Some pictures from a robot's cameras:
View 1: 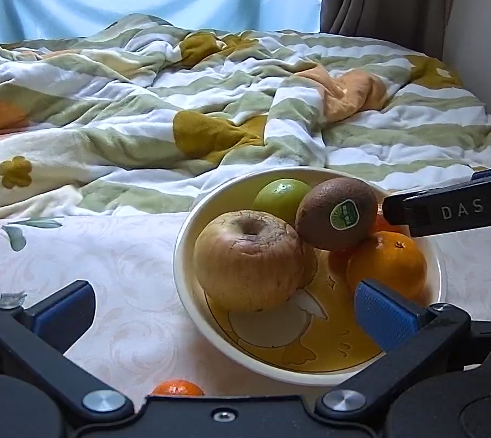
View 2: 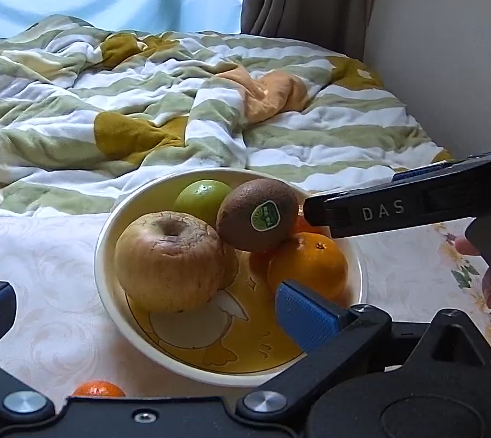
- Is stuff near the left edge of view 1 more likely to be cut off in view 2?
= yes
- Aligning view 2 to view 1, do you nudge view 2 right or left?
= right
